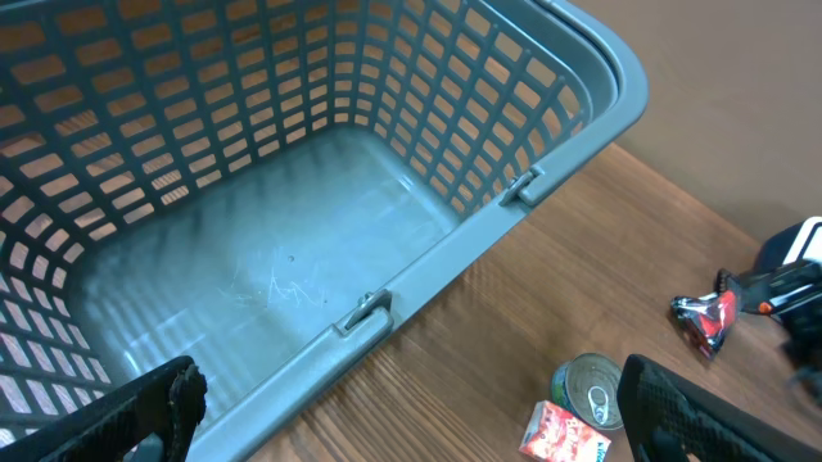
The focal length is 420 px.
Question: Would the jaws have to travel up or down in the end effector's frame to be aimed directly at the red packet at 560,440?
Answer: Down.

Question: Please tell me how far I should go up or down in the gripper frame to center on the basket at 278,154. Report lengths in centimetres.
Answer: 6 cm down.

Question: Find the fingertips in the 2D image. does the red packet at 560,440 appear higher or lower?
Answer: Lower.

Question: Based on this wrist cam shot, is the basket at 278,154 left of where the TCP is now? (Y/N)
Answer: Y.

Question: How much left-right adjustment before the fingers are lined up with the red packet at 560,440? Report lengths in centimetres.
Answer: 14 cm right.

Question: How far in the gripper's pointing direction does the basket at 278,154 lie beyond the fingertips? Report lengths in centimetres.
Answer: Approximately 39 cm.

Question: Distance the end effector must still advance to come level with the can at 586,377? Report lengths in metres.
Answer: Approximately 0.25 m.

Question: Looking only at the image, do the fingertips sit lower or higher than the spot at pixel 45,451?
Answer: Higher.

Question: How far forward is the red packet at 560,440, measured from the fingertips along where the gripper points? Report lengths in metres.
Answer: Approximately 0.19 m.

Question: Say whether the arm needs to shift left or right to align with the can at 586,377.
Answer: Right.

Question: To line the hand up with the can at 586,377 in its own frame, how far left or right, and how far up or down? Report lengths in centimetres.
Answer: 18 cm right, 25 cm down.

